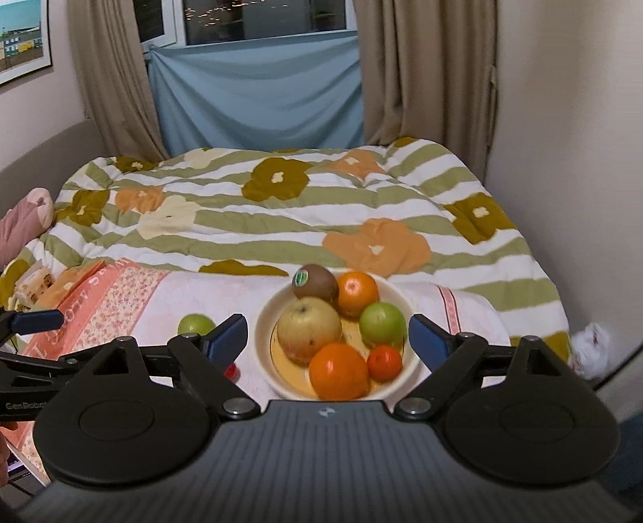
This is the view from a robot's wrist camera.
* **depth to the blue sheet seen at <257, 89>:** 136.1 centimetres.
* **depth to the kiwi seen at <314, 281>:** 35.5 centimetres.
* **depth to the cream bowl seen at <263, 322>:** 35.6 centimetres.
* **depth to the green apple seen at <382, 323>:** 31.8 centimetres.
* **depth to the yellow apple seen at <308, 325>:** 30.4 centimetres.
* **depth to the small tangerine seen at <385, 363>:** 29.2 centimetres.
